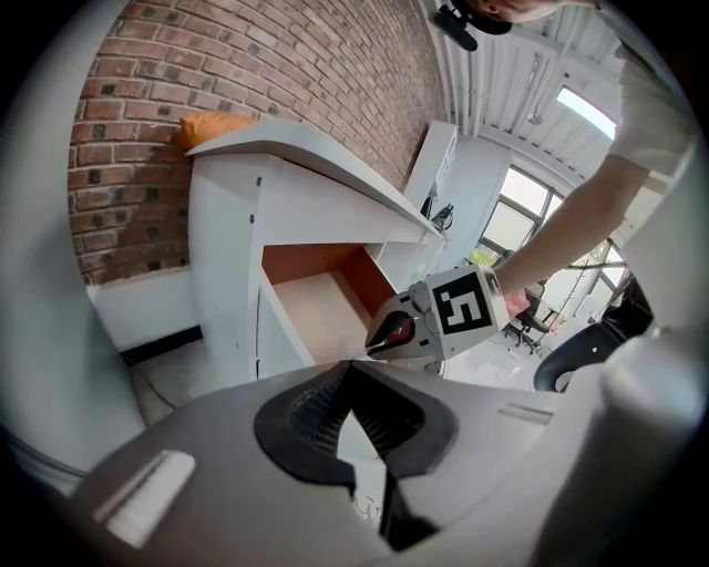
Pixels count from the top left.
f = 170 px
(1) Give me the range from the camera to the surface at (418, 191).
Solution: approximately 60.8in
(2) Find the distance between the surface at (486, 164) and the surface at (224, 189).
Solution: approximately 139.3in
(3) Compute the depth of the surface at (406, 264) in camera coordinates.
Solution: approximately 34.5in
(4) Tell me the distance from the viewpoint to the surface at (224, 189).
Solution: approximately 6.1in
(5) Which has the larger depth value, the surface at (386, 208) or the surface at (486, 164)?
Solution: the surface at (486, 164)
